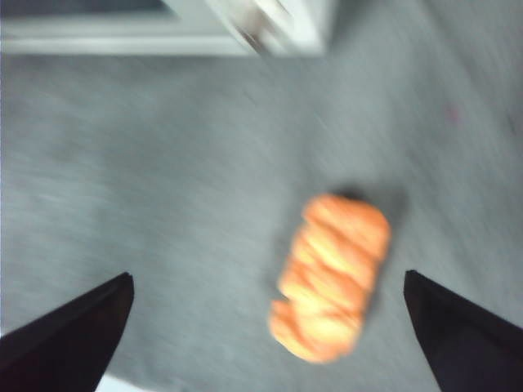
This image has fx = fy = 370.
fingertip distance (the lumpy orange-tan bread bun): 12.6 centimeters
